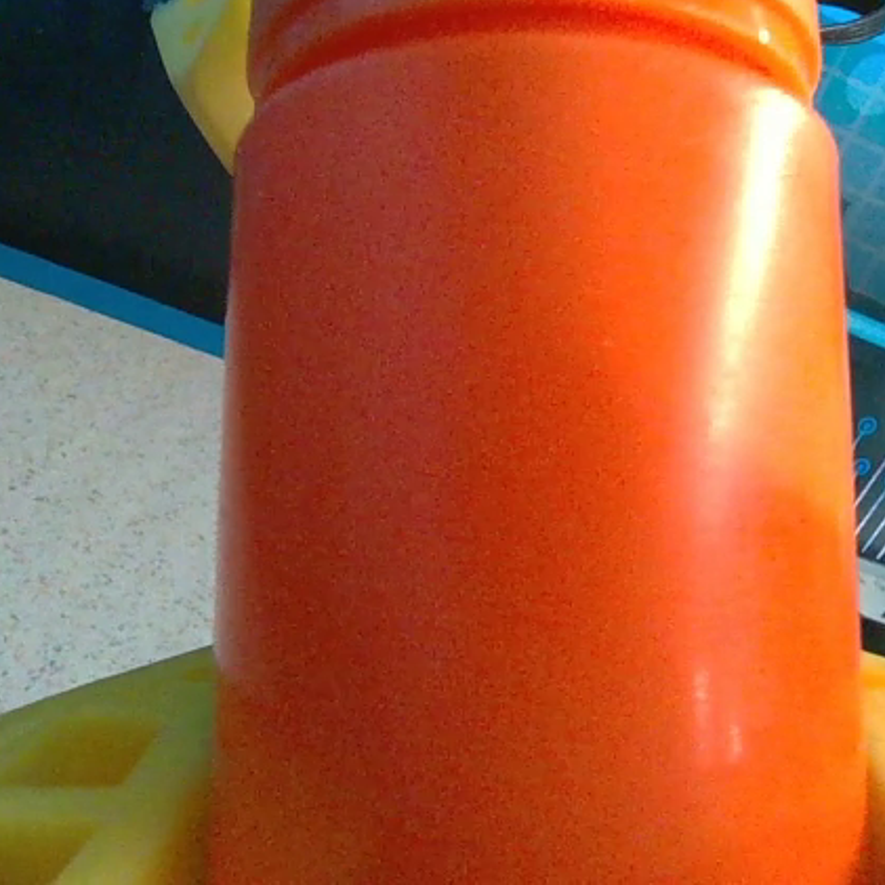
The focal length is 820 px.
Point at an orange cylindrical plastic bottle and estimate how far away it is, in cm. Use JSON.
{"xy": [539, 637], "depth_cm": 4.8}
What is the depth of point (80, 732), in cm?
6.7
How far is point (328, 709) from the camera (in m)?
0.050
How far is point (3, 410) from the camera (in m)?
0.492
